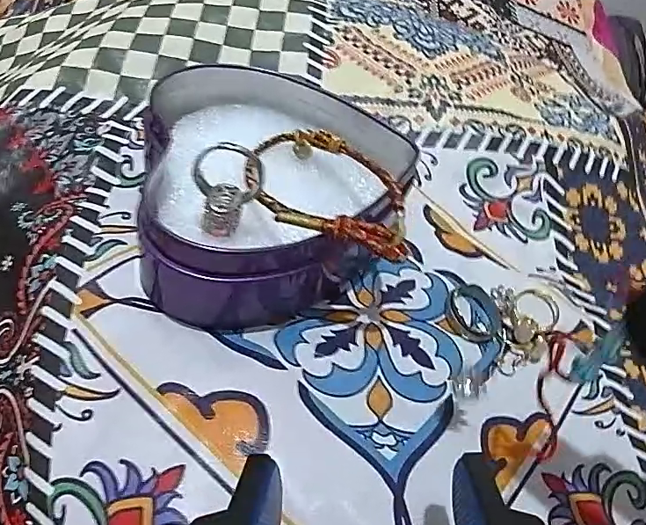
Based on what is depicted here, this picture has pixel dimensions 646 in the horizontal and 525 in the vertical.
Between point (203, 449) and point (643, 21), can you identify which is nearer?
point (203, 449)

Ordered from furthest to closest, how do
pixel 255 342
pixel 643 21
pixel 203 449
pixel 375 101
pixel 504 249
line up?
1. pixel 643 21
2. pixel 375 101
3. pixel 504 249
4. pixel 255 342
5. pixel 203 449

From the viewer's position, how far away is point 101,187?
19.9cm

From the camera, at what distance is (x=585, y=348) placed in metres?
0.19

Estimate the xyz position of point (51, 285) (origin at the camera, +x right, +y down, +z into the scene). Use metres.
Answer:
(-0.089, 0.005, 0.162)

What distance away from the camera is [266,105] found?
8.28 inches

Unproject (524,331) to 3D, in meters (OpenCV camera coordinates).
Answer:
(0.075, 0.025, 0.191)

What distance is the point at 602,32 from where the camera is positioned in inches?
28.03

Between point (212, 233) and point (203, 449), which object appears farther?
point (212, 233)

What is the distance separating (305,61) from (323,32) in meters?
0.02

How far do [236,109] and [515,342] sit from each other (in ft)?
0.46

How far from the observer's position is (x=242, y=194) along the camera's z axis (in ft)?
0.53

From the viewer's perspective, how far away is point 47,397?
13.8 centimetres

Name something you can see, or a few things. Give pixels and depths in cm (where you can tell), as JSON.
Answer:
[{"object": "gold-and-red bracelet", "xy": [343, 207]}, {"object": "purple heart-shaped box", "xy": [237, 277], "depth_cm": 15.0}]

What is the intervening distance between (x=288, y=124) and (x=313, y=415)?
0.11 meters

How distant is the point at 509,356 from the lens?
0.18 meters

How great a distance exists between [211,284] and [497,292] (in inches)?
4.32

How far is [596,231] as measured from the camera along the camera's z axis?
0.25m
